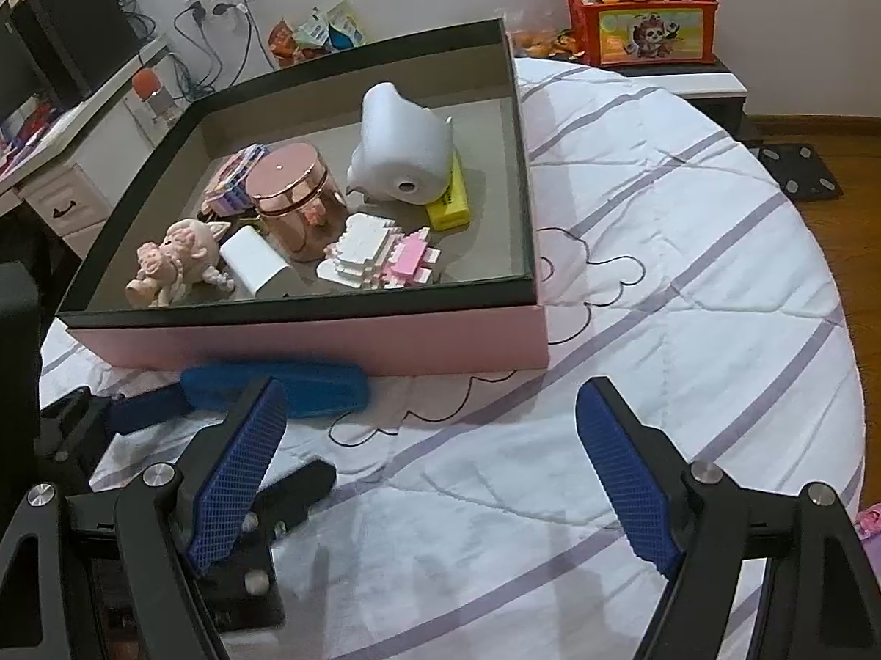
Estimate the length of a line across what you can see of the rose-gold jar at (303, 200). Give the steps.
Real size ≈ 4.3 cm
Opposite edges: (264, 223), (334, 183)
Size in the image = √((334 - 264)² + (223 - 183)²) = 81 px
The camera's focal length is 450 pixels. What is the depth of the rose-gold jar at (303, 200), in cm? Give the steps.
Distance from the camera = focal length · real size / size in the image = 450 · 4.3 / 81 = 23.9 cm
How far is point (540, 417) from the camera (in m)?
0.168
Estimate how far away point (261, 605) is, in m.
0.095
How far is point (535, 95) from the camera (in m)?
0.309
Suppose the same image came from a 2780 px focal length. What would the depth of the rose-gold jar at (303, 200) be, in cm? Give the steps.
Distance from the camera = focal length · real size / size in the image = 2780 · 4.3 / 81 = 147.6 cm
